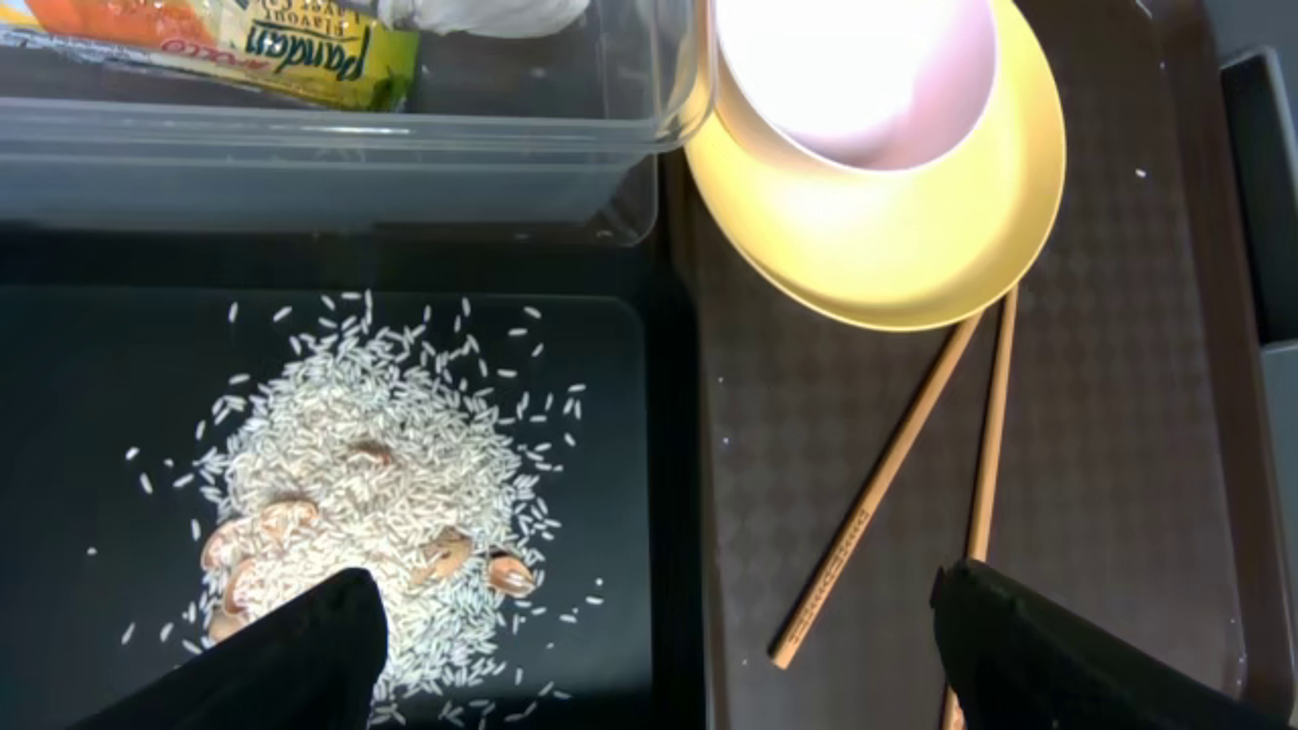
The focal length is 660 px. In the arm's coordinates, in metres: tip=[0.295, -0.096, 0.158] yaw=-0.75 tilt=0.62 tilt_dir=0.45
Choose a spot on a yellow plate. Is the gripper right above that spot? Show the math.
Yellow plate: pixel (895, 250)
Spot straight below the gripper: (544, 500)
Error right in the picture ≈ 0.150 m
Error up in the picture ≈ 0.109 m
Picture right, in the arm's axes = (cos(yaw), sin(yaw)) = (cos(-0.75), sin(-0.75)) = (0.732, -0.682)
Picture up, in the arm's axes = (-sin(yaw), cos(yaw)) = (0.682, 0.732)
Move = error right · picture right + error up · picture up = 0.150 · (0.732, -0.682) + 0.109 · (0.682, 0.732) = (0.184, -0.023) m
Target = tip + move = (0.295, -0.096) + (0.184, -0.023) = (0.479, -0.119) m
Distance to move = √(0.184² + (-0.023)²) = 0.185 m
Lined up (within 0.02 m)? 0.185 ≥ 0.02, so no
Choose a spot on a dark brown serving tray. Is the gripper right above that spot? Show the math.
Dark brown serving tray: pixel (1138, 528)
Spot straight below the gripper: (544, 500)
Error right in the picture ≈ 0.285 m
Error up in the picture ≈ -0.016 m
Picture right, in the arm's axes = (cos(yaw), sin(yaw)) = (cos(-0.75), sin(-0.75)) = (0.732, -0.682)
Picture up, in the arm's axes = (-sin(yaw), cos(yaw)) = (0.682, 0.732)
Move = error right · picture right + error up · picture up = 0.285 · (0.732, -0.682) + (-0.016) · (0.682, 0.732) = (0.198, -0.206) m
Target = tip + move = (0.295, -0.096) + (0.198, -0.206) = (0.493, -0.302) m
Distance to move = √(0.198² + (-0.206)²) = 0.286 m
Lined up (within 0.02 m)? 0.286 ≥ 0.02, so no
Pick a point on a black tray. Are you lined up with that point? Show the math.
Black tray: pixel (124, 351)
Spot straight below the gripper: (544, 500)
Error right in the picture ≈ -0.145 m
Error up in the picture ≈ 0.050 m
Picture right, in the arm's axes = (cos(yaw), sin(yaw)) = (cos(-0.75), sin(-0.75)) = (0.732, -0.682)
Picture up, in the arm's axes = (-sin(yaw), cos(yaw)) = (0.682, 0.732)
Move = error right · picture right + error up · picture up = -0.145 · (0.732, -0.682) + 0.050 · (0.682, 0.732) = (-0.072, 0.135) m
Target = tip + move = (0.295, -0.096) + (-0.072, 0.135) = (0.223, 0.039) m
Distance to move = √((-0.072)² + 0.135²) = 0.153 m
Lined up (within 0.02 m)? 0.153 ≥ 0.02, so no
